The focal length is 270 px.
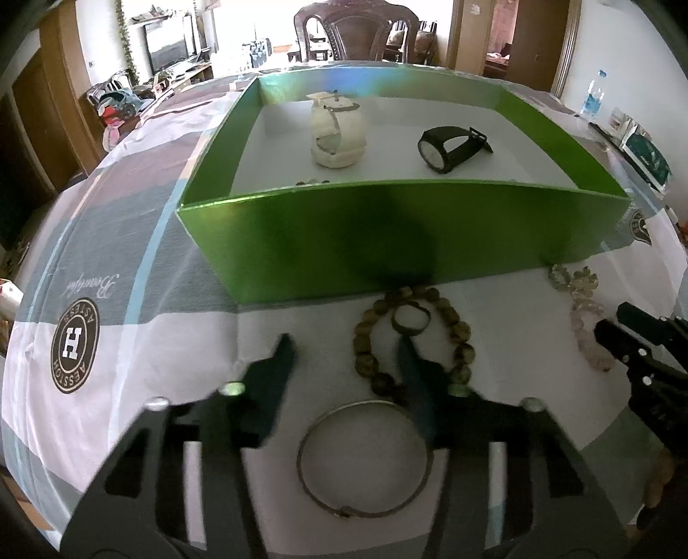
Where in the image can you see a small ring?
(411, 319)

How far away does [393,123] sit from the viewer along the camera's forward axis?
0.817 feet

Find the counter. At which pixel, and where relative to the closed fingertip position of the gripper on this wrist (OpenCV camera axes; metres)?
[142,241], offset (-0.167, -0.061, 0.041)

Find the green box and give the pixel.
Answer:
(404, 232)

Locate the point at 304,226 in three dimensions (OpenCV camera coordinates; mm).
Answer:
(-15, -17, 96)

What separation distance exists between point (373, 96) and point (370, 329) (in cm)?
23.0

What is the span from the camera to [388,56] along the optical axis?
1977mm

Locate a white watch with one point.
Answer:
(338,131)

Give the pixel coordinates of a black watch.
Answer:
(452, 144)

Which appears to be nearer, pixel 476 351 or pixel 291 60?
pixel 476 351

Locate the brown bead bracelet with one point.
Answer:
[413, 340]

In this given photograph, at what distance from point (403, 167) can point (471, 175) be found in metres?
0.065

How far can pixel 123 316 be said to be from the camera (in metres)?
0.133

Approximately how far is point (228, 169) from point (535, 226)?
173 millimetres

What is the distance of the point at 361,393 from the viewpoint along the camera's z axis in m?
0.115

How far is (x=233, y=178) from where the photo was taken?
0.143 meters

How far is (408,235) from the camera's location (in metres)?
0.107

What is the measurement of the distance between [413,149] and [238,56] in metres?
4.904

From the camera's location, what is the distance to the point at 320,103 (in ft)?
0.576

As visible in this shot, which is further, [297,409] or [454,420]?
[297,409]

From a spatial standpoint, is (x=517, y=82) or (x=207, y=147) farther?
(x=517, y=82)

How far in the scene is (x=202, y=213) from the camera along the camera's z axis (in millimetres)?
82

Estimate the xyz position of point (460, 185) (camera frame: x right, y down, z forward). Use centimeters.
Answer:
(4.2, -3.2, 8.6)
